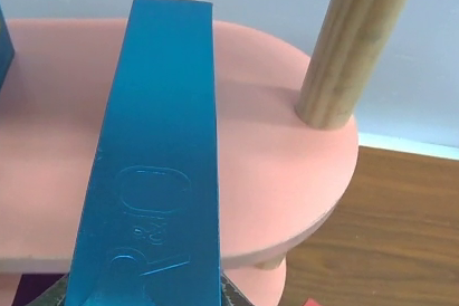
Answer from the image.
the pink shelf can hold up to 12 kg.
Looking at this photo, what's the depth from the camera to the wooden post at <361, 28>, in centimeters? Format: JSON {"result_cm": 18.7}
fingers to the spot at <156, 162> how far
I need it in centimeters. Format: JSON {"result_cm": 4.1}
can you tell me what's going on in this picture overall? a long blue piece with lettering on it stands in front of a pink shelf with a rounded corner. a round wooden post rises from the shelf, and there's a brown wood floor and a pale wall behind it. bits of darker and red things peek in along the bottom edge.
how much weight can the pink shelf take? up to 12 kg
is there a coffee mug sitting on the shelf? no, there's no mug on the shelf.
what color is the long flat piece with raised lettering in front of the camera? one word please blue
